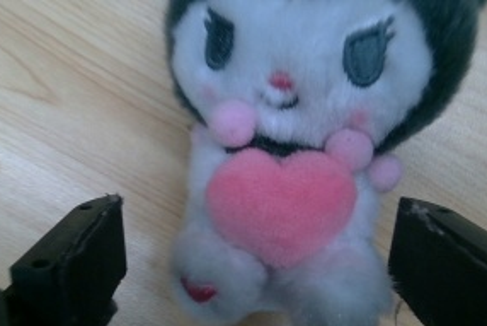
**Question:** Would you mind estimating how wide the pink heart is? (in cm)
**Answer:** 2.8 centimetres.

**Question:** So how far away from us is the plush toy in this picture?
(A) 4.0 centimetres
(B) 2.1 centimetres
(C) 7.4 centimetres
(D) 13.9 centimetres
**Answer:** C

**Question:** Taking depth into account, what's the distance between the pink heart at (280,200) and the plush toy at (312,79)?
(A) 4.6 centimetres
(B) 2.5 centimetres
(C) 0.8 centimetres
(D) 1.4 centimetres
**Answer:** B

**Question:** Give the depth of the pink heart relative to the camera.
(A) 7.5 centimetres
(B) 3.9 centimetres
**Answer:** A

